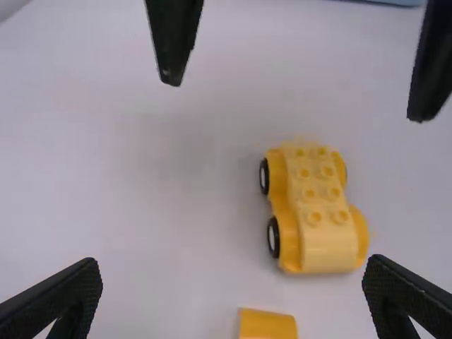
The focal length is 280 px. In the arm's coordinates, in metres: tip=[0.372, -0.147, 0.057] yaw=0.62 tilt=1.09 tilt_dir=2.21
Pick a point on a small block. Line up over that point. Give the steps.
Small block: at (267, 325)
Where the gripper would land: (239, 313)
Gap right in the image ≈ 0.016 m
Gap up in the image ≈ -0.007 m
Image right, in the arm's axes = (cos(yaw), sin(yaw)) = (cos(0.62), sin(0.62)) = (0.814, 0.581)
Image up, in the arm's axes = (-sin(yaw), cos(yaw)) = (-0.581, 0.814)
Move = gap right × image right + gap up × image up = 0.016 × (0.814, 0.581) + (-0.007) × (-0.581, 0.814) = (0.017, 0.004) m
Target = tip + move = (0.372, -0.147) + (0.017, 0.004) = (0.389, -0.143) m
Length of the move = √(0.017² + 0.004²) = 0.017 m
Lined up already (within 0.02 m)? 0.017 < 0.02, so yes
